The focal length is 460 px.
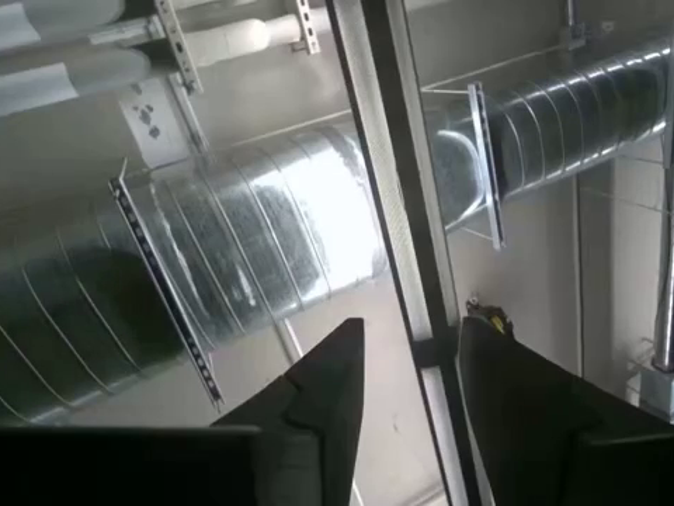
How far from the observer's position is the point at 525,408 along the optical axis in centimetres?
6.8

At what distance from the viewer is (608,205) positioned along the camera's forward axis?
173.6 centimetres

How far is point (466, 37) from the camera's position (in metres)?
1.353

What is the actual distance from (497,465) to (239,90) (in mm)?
1158

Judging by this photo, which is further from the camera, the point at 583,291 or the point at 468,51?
the point at 583,291

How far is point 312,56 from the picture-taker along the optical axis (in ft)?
3.797

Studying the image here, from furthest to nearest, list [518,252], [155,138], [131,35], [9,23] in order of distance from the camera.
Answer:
[518,252], [155,138], [131,35], [9,23]

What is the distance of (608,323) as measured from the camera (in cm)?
195.7

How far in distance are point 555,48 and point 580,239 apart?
73.0 centimetres

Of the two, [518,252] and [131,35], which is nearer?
[131,35]

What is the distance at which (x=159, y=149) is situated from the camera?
1.104 metres

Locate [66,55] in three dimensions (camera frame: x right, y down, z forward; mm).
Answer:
(-537, -394, 942)

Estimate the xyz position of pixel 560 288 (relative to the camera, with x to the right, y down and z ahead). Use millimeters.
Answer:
(912, 146, 1795)

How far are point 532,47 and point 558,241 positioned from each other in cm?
71.6

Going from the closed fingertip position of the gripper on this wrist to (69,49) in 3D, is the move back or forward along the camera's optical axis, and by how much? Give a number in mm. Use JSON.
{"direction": "forward", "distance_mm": 835}

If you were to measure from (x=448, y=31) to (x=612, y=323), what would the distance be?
147.9 cm

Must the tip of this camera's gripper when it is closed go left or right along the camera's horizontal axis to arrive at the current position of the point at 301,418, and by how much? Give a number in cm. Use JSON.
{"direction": "left", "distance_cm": 2.3}

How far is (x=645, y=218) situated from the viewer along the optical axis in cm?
180.6

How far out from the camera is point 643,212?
1796mm

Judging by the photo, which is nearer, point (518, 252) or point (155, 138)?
point (155, 138)

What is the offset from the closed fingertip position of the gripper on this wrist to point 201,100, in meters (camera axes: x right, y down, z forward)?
(-0.337, -0.379, 0.993)

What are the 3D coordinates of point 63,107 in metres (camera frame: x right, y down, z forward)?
(-0.588, -0.314, 1.020)

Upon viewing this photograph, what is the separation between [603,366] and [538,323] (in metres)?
0.529

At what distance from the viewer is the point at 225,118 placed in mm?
1129

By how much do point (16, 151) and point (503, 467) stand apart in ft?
3.948

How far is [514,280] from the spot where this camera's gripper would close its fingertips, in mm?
1725

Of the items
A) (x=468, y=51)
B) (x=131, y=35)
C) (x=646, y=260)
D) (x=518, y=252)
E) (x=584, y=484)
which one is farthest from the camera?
(x=646, y=260)
